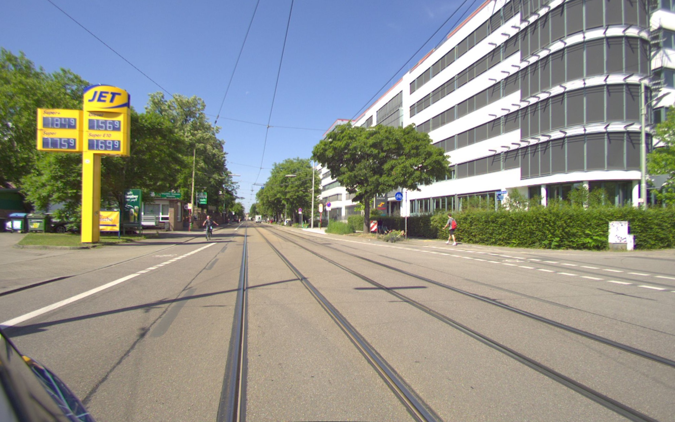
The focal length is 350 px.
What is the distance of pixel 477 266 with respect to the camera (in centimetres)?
1151

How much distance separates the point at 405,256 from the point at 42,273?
40.3 ft

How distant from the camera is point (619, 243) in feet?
53.7

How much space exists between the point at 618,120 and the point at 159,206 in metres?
40.6

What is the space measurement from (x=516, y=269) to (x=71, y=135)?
20.8 m

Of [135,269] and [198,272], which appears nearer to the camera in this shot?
[198,272]

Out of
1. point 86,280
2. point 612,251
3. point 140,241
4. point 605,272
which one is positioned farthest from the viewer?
point 140,241

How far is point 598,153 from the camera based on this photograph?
23.2 m

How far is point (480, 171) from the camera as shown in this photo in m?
33.1

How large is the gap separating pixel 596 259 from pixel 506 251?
3.68 meters

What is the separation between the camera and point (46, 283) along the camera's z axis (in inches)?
336

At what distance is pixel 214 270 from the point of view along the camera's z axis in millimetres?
10553

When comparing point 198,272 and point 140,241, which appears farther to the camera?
point 140,241

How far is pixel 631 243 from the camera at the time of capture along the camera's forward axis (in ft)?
54.0

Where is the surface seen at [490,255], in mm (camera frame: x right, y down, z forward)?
(6758, 1913, 14979)

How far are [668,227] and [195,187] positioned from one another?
48512mm

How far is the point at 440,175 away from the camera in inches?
1015

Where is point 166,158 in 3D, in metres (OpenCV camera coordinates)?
(-14.13, -4.24, 29.83)

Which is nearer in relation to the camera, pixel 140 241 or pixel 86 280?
pixel 86 280

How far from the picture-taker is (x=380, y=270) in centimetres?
1083

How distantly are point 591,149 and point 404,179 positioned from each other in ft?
41.7

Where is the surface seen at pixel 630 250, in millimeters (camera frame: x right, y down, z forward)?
(13920, 1863, 16357)

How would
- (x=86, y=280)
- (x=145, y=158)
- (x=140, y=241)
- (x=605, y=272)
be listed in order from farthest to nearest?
(x=145, y=158) > (x=140, y=241) > (x=605, y=272) > (x=86, y=280)
